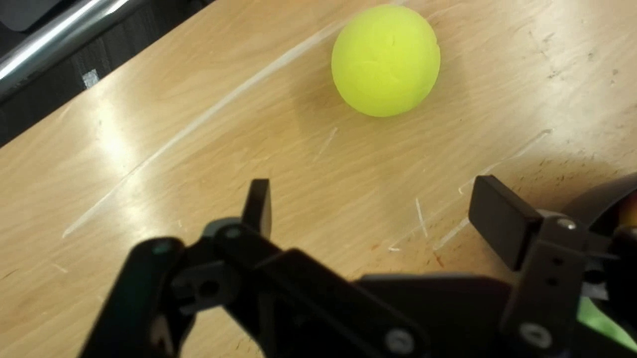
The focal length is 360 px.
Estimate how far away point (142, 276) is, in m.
0.093
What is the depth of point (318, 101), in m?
0.243
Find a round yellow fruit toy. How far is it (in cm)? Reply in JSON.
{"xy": [385, 60], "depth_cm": 18.8}
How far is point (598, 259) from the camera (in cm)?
10.9
